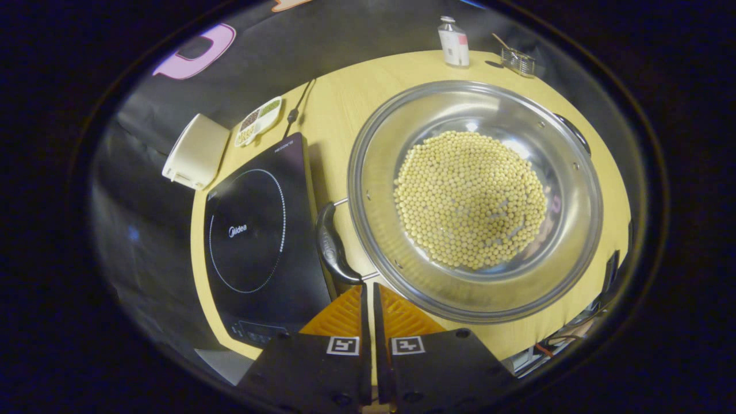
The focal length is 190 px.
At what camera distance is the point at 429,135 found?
0.218m

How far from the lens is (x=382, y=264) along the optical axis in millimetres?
141

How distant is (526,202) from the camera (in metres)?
0.166

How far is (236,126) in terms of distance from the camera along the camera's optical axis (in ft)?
1.466

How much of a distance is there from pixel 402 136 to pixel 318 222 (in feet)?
0.504

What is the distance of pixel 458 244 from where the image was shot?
18.5 centimetres

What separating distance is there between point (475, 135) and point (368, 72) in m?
0.339

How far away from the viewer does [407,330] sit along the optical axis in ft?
0.251

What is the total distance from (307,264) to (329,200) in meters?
0.109

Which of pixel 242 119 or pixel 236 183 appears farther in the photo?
pixel 242 119

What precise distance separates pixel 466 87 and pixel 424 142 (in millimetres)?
110

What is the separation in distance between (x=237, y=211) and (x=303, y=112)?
28.4cm

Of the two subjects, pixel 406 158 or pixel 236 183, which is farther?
pixel 236 183

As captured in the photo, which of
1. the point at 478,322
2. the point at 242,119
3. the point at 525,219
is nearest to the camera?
the point at 478,322

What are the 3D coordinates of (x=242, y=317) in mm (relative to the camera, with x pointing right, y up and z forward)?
(-189, -179, 180)

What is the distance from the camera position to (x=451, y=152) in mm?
210

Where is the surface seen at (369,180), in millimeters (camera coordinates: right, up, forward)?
(1, 35, 183)

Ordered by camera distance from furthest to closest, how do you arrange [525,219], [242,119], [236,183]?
[242,119] > [236,183] > [525,219]

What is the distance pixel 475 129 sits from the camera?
199mm

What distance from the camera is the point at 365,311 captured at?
9.9cm

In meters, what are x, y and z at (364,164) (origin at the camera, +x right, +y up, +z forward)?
(-0.004, 0.053, 0.175)

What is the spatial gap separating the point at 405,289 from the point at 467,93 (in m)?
0.258
